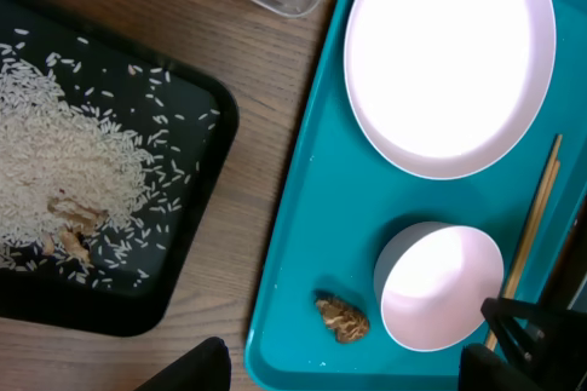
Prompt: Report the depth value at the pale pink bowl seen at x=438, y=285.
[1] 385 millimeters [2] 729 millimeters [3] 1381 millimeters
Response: [1] 385 millimeters

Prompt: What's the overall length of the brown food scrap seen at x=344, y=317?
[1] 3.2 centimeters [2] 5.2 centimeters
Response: [2] 5.2 centimeters

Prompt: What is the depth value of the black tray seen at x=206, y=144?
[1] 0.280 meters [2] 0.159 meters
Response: [1] 0.280 meters

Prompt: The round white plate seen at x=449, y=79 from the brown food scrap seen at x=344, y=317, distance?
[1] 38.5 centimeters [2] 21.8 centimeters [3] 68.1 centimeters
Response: [2] 21.8 centimeters

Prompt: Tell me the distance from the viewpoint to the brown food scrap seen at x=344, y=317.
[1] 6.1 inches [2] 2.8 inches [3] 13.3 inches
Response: [3] 13.3 inches

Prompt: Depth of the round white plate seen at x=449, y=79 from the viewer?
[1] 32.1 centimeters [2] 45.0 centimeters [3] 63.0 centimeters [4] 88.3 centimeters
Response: [1] 32.1 centimeters

